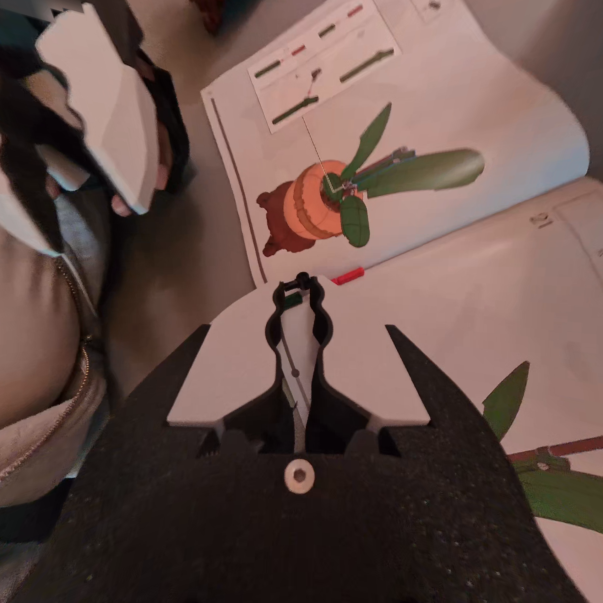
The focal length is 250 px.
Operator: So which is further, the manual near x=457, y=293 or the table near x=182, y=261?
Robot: table
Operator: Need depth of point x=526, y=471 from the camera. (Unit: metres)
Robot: 0.114
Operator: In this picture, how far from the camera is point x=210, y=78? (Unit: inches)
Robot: 8.4
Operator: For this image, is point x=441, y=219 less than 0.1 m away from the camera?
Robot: No.
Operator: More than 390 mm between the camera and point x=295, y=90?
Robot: No.
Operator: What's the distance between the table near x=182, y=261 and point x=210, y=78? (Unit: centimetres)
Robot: 15.7
